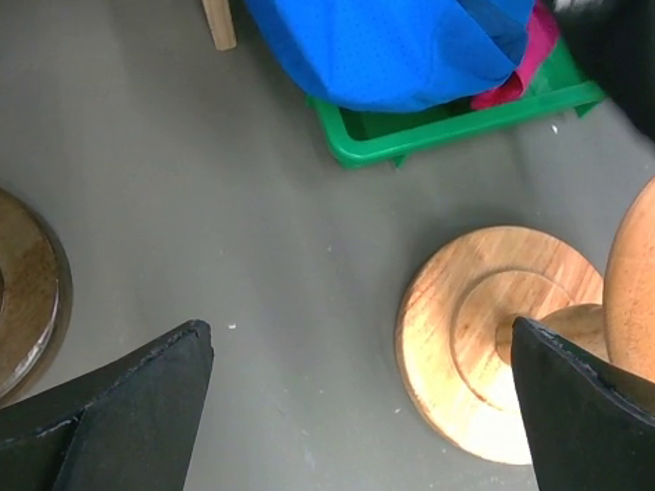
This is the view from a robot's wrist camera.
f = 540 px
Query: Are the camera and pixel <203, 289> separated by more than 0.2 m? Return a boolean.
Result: true
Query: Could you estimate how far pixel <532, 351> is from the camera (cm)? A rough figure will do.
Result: 13 cm
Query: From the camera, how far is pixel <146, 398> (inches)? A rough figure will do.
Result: 4 in
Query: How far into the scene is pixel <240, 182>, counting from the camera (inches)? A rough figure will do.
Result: 15 in
